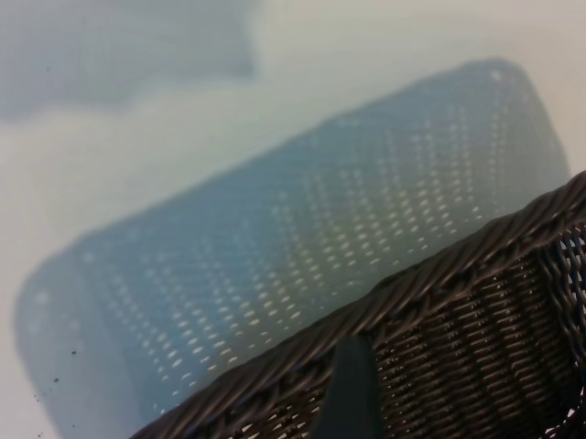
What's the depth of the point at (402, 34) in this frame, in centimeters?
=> 34.1 centimeters or so.
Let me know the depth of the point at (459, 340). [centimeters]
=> Close to 33.6 centimeters.
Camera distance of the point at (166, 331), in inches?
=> Roughly 12.4 inches from the viewpoint.
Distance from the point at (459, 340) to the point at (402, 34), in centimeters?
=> 22.2 centimeters
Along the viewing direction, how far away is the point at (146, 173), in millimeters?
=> Roughly 302 millimeters.
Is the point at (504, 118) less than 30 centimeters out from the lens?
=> No.
